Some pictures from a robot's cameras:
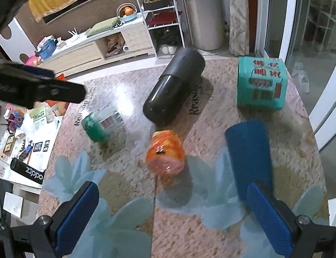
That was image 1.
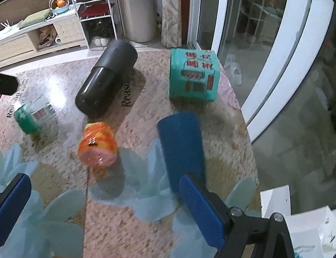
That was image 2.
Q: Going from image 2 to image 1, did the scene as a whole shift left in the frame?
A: no
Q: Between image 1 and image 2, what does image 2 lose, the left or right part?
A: left
